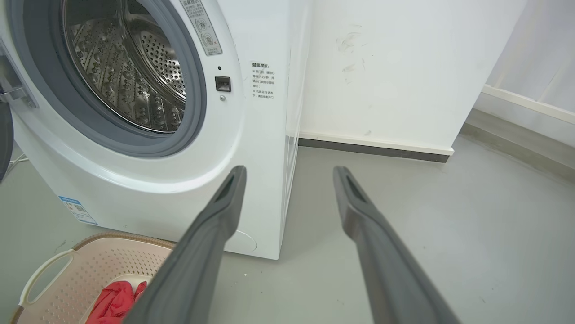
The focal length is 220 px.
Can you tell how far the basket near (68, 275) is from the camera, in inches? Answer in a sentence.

From the lens, the basket near (68, 275) is about 16.9 inches away.

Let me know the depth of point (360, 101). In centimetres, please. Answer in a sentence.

The estimated depth of point (360, 101) from the camera is 87.9 centimetres.

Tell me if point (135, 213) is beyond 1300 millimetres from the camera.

No

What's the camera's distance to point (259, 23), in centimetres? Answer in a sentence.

Relative to the camera, point (259, 23) sits at a depth of 25.4 centimetres.

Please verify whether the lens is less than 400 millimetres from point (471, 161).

No

